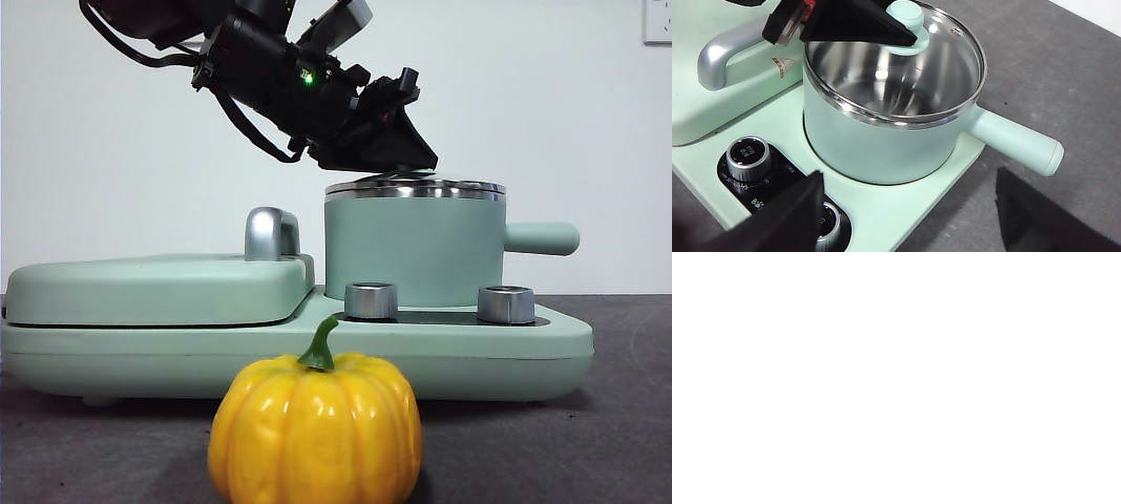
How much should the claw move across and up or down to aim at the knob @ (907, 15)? left by 0.002 m, then up by 0.006 m
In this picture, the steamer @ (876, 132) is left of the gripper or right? left
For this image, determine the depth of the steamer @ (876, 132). about 0.302 m
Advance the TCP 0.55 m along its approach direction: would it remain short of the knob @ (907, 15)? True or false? false
